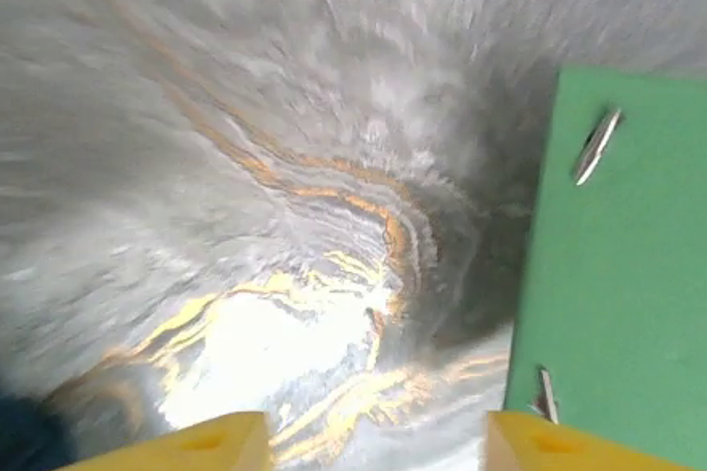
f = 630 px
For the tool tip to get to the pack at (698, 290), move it 0.068 metres to the right, 0.000 metres up and 0.041 metres forward.
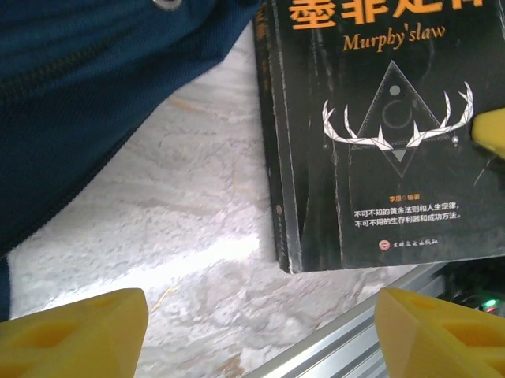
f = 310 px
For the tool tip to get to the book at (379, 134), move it 0.069 metres to the right, 0.023 metres up and 0.104 metres forward.
